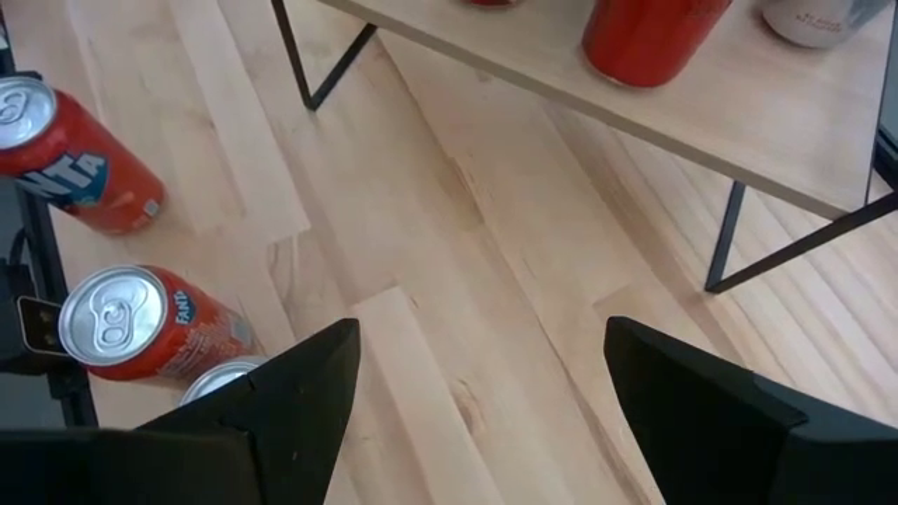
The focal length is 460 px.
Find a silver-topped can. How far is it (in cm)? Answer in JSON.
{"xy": [815, 23], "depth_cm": 28.5}
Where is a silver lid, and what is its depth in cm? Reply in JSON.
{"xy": [117, 306], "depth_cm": 24.3}
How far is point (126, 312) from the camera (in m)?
0.242
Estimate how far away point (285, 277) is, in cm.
37.7
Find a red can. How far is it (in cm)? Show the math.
Position in the image: (643, 37)
Opposite edges: (582, 43), (700, 43)
Size in pixels = 700 − 582 = 118 px
Real size ≈ 6.6 cm
Depth = focal length × real size / size in pixels = 460 × 6.6 / 118 = 25.7 cm
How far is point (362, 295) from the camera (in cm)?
37.5
